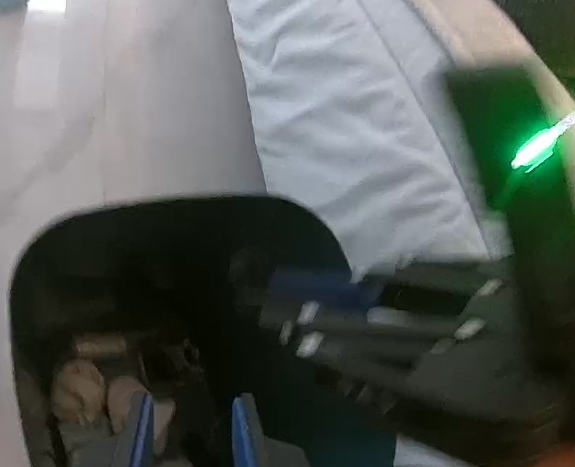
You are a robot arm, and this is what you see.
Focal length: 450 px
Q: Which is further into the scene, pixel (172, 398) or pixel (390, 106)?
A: pixel (172, 398)
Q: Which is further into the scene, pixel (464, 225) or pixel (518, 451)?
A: pixel (464, 225)
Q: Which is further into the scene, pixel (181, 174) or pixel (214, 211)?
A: pixel (181, 174)
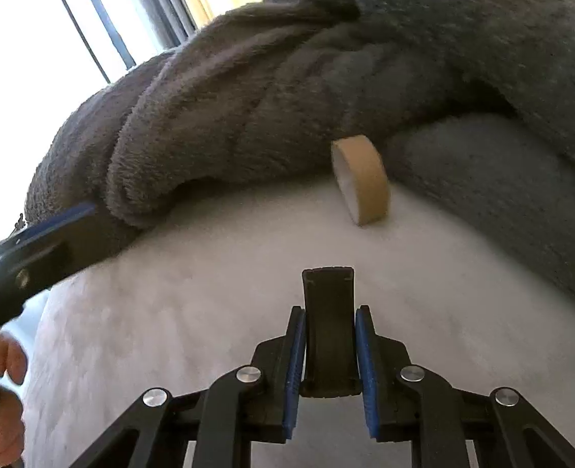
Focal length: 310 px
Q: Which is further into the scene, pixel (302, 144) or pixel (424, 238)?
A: pixel (302, 144)
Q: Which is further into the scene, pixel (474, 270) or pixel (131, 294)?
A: pixel (131, 294)
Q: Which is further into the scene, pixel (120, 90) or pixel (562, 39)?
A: pixel (120, 90)
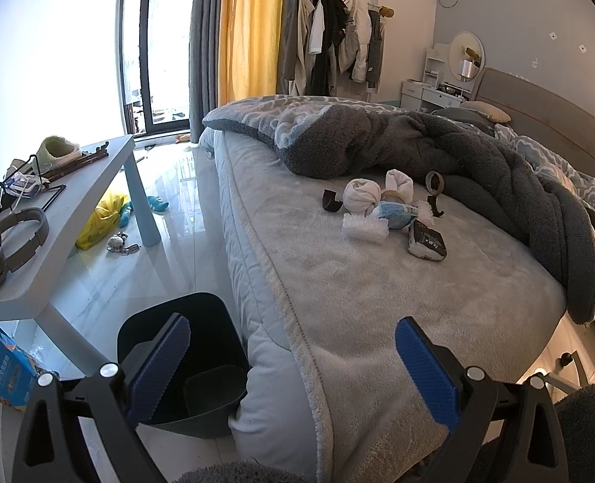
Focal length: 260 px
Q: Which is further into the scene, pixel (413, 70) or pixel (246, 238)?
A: pixel (413, 70)
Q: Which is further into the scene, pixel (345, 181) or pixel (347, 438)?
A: pixel (345, 181)
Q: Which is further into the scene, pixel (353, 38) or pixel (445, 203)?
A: pixel (353, 38)
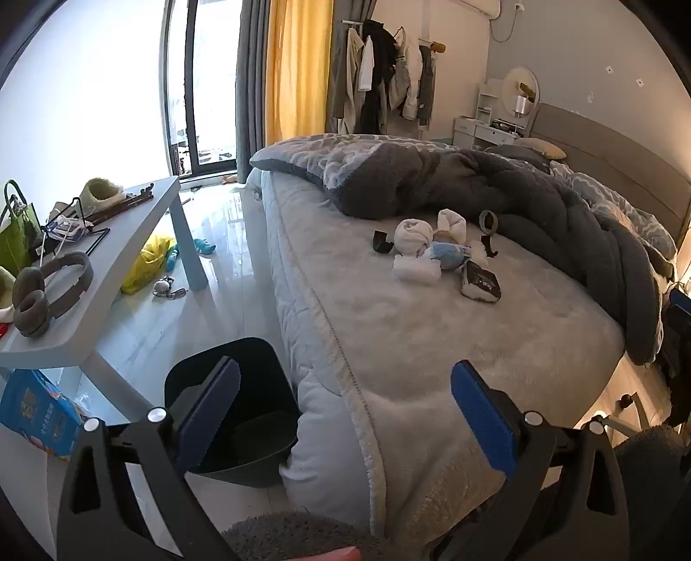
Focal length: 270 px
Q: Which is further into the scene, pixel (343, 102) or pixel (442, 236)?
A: pixel (343, 102)
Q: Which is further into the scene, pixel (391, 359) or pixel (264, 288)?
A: pixel (264, 288)
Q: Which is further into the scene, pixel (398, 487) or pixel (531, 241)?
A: pixel (531, 241)
